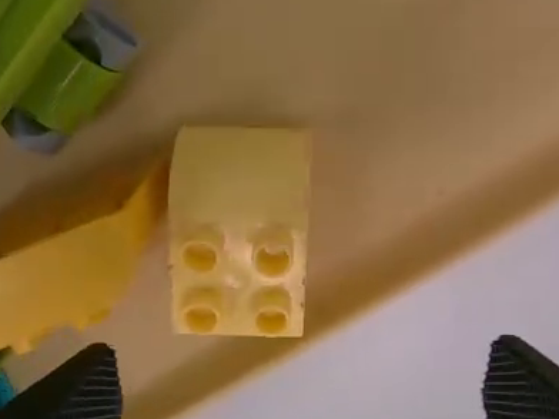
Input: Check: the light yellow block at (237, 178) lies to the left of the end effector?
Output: Yes
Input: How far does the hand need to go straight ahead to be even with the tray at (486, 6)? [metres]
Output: 0.064m
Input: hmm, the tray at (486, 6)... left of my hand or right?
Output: Right
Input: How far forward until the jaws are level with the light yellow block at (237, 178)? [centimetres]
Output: 4.3cm
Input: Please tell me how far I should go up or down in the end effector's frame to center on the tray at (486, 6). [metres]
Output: Up: 0.050m
